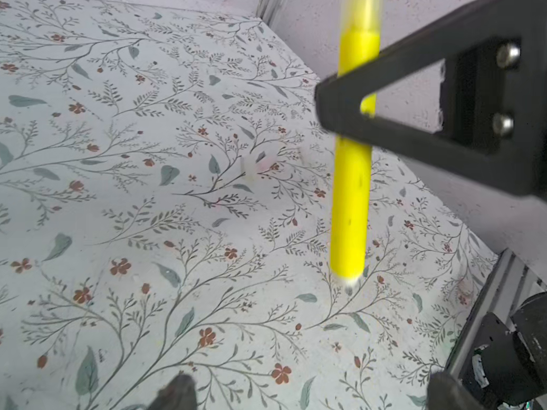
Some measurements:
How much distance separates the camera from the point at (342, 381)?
34.6 cm

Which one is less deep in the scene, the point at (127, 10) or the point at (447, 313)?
the point at (447, 313)

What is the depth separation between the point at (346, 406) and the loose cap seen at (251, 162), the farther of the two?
15.8 cm

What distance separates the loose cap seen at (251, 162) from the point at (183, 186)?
10.7 cm

